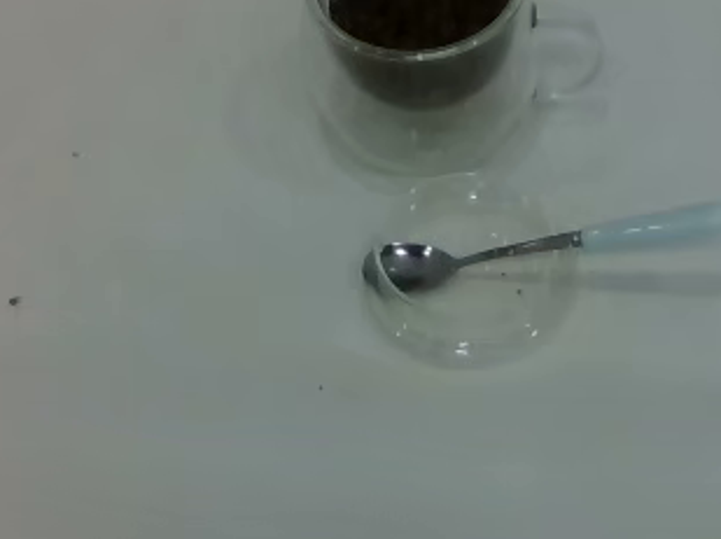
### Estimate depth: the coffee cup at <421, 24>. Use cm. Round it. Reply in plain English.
58cm or so.

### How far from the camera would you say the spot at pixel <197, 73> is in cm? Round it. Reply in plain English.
Depth: 66cm.

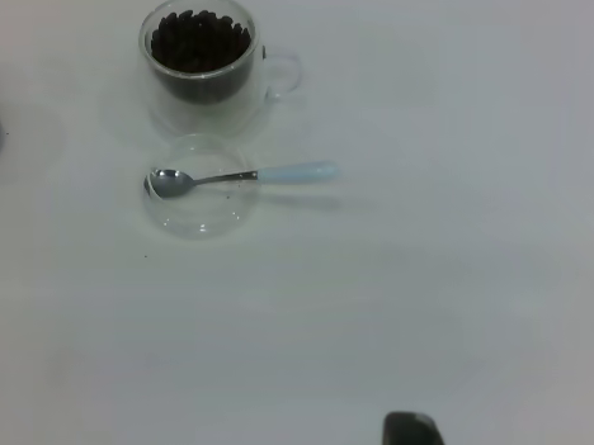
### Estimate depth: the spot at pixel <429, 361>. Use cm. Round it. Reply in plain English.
50cm or so.

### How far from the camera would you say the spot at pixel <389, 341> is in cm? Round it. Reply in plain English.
Depth: 51cm.

